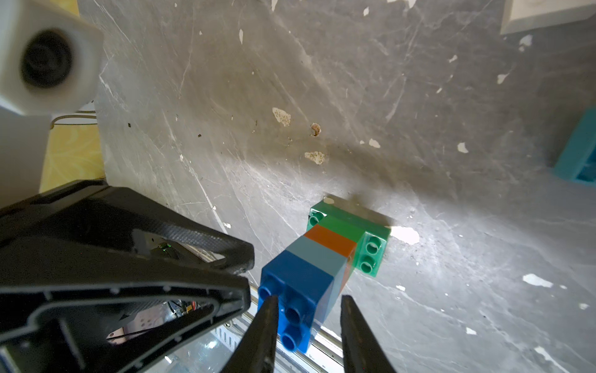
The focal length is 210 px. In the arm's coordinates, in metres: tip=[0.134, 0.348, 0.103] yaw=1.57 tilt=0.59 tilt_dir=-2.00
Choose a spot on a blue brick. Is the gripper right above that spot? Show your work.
Blue brick: at (292, 278)
Spot straight below the gripper: (310, 301)
Error right in the picture ≈ -0.012 m
Error up in the picture ≈ 0.005 m
Picture right, in the arm's axes = (cos(yaw), sin(yaw)) = (cos(1.57), sin(1.57)) = (0.001, 1.000)
Picture up, in the arm's axes = (-sin(yaw), cos(yaw)) = (-1.000, 0.001)
Move = error right * picture right + error up * picture up = -0.012 * (0.001, 1.000) + 0.005 * (-1.000, 0.001) = (-0.005, -0.012) m
Goal = tip + move = (0.134, 0.348) + (-0.005, -0.012) = (0.129, 0.336) m
Length of the move = sqrt((-0.005)^2 + (-0.012)^2) = 0.013 m
Lined up (within 0.02 m)? 0.013 < 0.02, so yes
